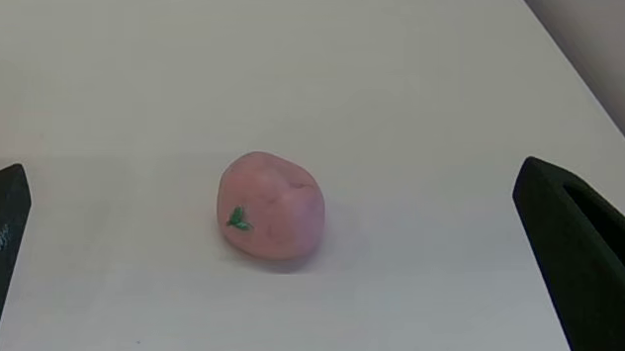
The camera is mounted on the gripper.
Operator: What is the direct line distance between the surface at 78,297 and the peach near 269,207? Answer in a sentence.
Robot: The surface at 78,297 and the peach near 269,207 are 10.7 cm apart.
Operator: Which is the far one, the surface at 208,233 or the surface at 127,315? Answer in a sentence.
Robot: Of the surface at 208,233 and the surface at 127,315, the camera is farther from the surface at 208,233.
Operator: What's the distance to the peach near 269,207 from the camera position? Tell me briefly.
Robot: The peach near 269,207 sits 31.6 cm from the camera.
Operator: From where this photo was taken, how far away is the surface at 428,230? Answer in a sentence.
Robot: The photo places the surface at 428,230 at a depth of 36.7 cm.
